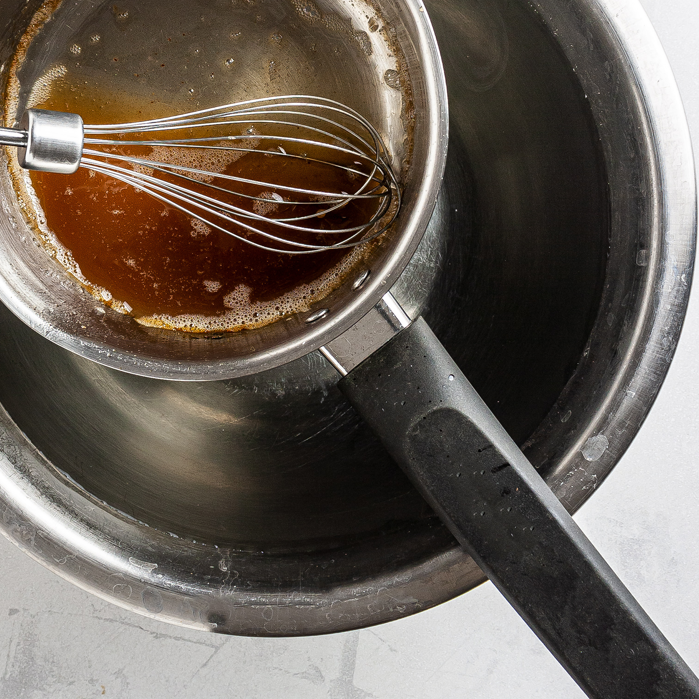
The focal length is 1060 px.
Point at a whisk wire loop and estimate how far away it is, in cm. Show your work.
Position in the image: (271, 200)
Edge pixels: (86, 145), (399, 190)
Apparent span = sqrt((399 - 86)**2 + (190 - 145)**2) = 316 px
True span ~ 10.3 cm
Depth = focal length * true span / apparent span = 1060 * 10.3 / 316 = 34.6 cm
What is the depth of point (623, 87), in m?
0.339
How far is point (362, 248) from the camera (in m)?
0.342
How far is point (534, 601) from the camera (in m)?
0.312
